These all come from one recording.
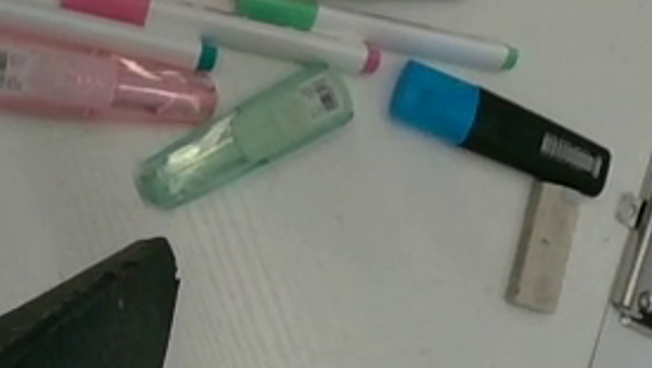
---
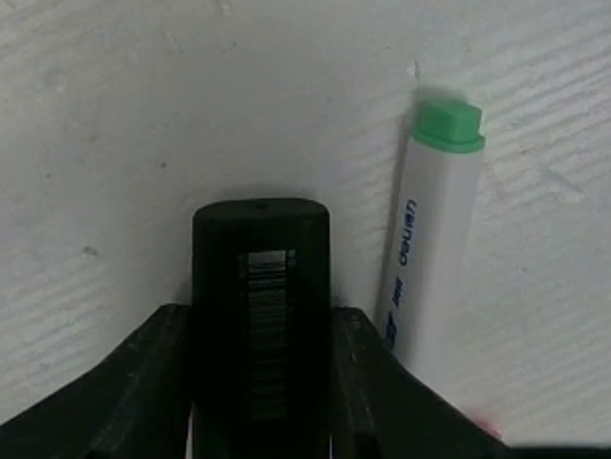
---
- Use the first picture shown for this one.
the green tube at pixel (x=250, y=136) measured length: 8.7 centimetres
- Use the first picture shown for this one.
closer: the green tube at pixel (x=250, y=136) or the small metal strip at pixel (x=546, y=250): The green tube
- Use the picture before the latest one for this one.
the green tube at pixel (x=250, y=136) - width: 2.4 centimetres
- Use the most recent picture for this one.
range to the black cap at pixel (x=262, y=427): 14.1 centimetres
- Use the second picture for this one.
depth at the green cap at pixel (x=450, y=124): 13.5 centimetres
